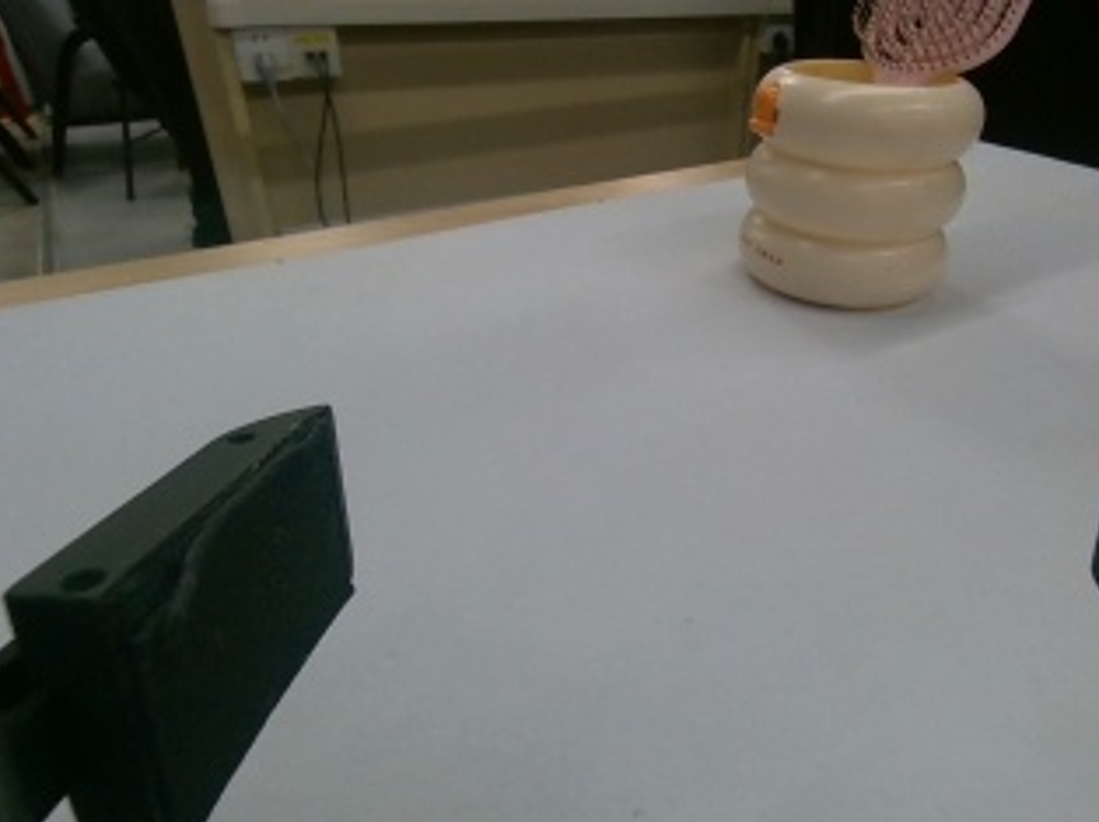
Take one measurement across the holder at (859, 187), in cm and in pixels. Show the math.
Real span ~ 9.8 cm
Opposite edges: (747, 165), (961, 196)
Span in the image = sqrt((961 - 747)**2 + (196 - 165)**2) = 216 px
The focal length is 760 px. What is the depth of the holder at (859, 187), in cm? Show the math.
Distance from the camera = focal length * real span / span in the image = 760 * 9.8 / 216 = 34.5 cm
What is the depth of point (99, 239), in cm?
235.0
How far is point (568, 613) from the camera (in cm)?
19.5
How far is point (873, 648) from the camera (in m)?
0.189
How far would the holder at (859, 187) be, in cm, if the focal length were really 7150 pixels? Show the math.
Distance from the camera = focal length * real span / span in the image = 7150 * 9.8 / 216 = 324.4 cm
